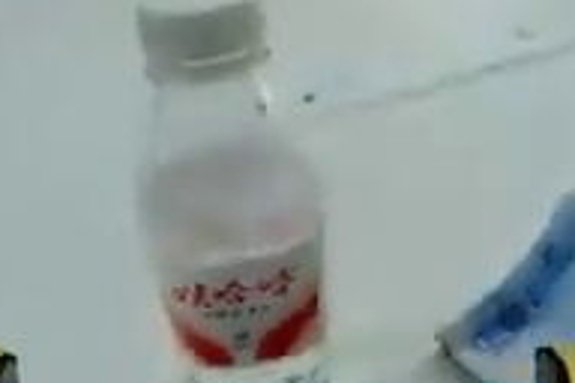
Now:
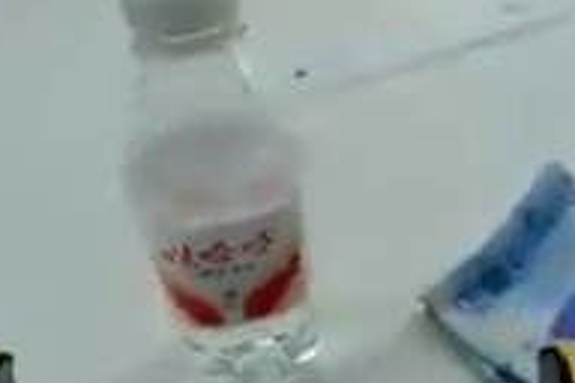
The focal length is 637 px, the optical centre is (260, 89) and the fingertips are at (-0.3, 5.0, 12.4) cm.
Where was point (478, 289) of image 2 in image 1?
[496, 327]
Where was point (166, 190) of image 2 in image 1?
[180, 219]
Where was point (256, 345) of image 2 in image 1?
out of view
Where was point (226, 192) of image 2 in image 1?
[242, 224]
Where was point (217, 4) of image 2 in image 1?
[240, 26]
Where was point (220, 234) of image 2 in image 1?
[235, 273]
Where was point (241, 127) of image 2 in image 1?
[256, 154]
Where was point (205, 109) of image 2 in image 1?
[222, 135]
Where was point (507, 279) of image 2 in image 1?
[525, 317]
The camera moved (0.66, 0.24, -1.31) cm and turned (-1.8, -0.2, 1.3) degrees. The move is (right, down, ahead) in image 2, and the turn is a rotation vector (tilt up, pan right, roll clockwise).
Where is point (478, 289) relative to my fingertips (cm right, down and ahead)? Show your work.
In image 1: (496, 327)
Lens distortion: too large to triangulate
Estimated depth ~ 25.9 cm
Right of the camera ~ 9.6 cm
Down from the camera ~ 8.8 cm
From the fingertips = (right, down, depth) - fingertips = (9.6, 8.8, 25.9) - (-0.3, 5.0, 12.4) = (9.9, 3.8, 13.5) cm
If I closed now, would that point be between the fingertips? no
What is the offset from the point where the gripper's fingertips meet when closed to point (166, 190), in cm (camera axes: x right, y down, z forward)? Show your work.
In image 1: (180, 219)
Lens distortion: small
With the camera's turn undone = (180, 219) rotated by (1.8, 0.2, -1.3) degrees = (185, 200)
Shift in x = 185 - 166 = 19 px
Pixels from centre = 185 - 260 = -75 px
Depth = (focal length * move right - pixels from centre * move ahead) / shift = (637 * 0.66 - (-75) * (-1.31)) / 19 = (420.42 - 98.25) / 19 = 322.17 / 19 = 17.0 cm
Right of the camera = (x - centre x) * depth / focal length = (166 - 260) * 17.0 / 637 = -2.5 cm
Down from the camera = (y - centre y) * depth / focal length = (190 - 89) * 17.0 / 637 = 2.7 cm
From the fingertips = (right, down, depth) - fingertips = (-2.5, 2.7, 17.0) - (-0.3, 5.0, 12.4) = (-2.2, -2.3, 4.6) cm
If I closed now, would that point be between the fingertips? no
